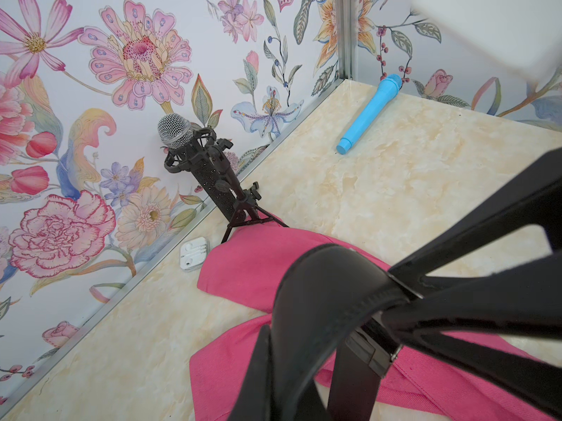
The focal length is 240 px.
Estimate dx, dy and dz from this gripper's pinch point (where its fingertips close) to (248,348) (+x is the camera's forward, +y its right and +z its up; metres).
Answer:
(0.252, -0.047, -0.139)

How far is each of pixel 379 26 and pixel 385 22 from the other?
0.020 metres

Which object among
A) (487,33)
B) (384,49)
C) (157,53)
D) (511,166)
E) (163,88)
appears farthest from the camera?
(384,49)

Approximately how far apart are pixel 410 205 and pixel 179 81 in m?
0.462

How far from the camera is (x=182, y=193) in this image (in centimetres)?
51.2

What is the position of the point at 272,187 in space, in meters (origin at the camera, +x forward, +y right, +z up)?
(0.534, -0.020, 0.049)

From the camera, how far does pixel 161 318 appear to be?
0.436 meters

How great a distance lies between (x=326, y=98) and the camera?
656 millimetres

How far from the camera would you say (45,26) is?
27.8 cm

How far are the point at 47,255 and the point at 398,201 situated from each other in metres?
0.611

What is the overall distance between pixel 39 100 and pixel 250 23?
36.2 centimetres

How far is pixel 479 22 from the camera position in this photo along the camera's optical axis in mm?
453

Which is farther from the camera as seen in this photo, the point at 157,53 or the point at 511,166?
the point at 511,166

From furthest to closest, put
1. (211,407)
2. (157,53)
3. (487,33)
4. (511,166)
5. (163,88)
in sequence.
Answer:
(487,33) > (511,166) > (163,88) > (157,53) > (211,407)

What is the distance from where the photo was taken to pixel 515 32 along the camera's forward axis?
0.429m

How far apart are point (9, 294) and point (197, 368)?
0.327 m

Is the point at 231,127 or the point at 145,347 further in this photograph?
the point at 231,127

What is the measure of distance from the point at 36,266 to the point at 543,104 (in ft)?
3.173

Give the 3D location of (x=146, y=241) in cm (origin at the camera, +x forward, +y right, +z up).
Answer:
(50.3, -28.7, -6.1)

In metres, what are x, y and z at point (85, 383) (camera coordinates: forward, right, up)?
(0.412, -0.339, -0.280)

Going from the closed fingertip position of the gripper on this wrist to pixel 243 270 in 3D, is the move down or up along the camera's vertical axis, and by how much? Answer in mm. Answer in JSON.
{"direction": "down", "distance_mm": 48}

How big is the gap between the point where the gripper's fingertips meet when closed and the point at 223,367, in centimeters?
30.5

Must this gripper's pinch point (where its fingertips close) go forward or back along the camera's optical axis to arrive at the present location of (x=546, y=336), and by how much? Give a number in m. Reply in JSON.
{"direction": "back", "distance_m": 0.035}

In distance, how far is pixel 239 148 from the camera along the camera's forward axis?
567 millimetres

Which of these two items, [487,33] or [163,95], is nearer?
[163,95]

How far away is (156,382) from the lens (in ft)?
1.260

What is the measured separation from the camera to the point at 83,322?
0.489 metres
